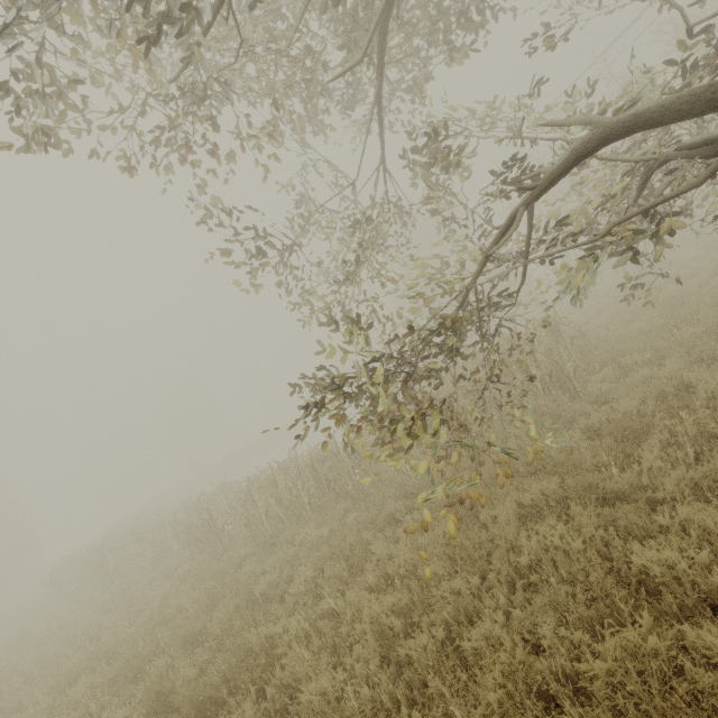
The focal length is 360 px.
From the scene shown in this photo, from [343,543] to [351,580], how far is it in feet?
3.19

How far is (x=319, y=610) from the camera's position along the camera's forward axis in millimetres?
5422

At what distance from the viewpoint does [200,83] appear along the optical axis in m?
4.66

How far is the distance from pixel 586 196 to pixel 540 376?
4533 mm

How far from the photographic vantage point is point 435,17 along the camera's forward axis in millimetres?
6312

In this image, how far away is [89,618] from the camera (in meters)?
11.8

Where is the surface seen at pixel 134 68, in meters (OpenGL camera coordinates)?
(-2.36, 3.05, -3.77)

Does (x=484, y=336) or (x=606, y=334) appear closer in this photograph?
(x=484, y=336)

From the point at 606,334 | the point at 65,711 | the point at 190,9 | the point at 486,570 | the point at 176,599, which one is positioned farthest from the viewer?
the point at 606,334

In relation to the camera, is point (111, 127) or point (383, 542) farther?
point (383, 542)

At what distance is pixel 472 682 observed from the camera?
3344 mm

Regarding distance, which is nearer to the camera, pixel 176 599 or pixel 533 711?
pixel 533 711

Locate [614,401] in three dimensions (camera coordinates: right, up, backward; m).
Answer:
(5.13, -0.85, -7.22)

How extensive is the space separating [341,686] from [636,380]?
7.36 meters

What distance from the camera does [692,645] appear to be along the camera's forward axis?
9.09ft

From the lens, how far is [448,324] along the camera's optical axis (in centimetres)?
475

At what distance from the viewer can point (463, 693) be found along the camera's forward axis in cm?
331

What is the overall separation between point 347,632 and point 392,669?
119cm

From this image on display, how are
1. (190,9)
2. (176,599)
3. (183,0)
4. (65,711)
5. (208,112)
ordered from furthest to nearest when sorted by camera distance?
(176,599) > (65,711) > (208,112) > (183,0) > (190,9)

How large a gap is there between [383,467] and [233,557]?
4.58 metres

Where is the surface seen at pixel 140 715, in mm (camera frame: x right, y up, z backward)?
(-3357, -5480, -5523)

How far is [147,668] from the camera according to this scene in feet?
20.1

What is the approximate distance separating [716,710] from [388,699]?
263cm
